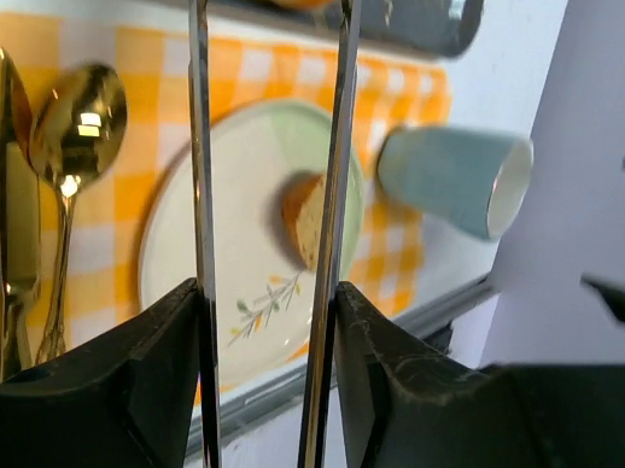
If an object sitting exactly at the photo's centre swapped places with the light blue cup, which way would that object move, left or right? Answer: right
Should a stitched panorama frame go on the left or right edge to reveal more space on the side of the gripper opposite the light blue cup? Answer: left
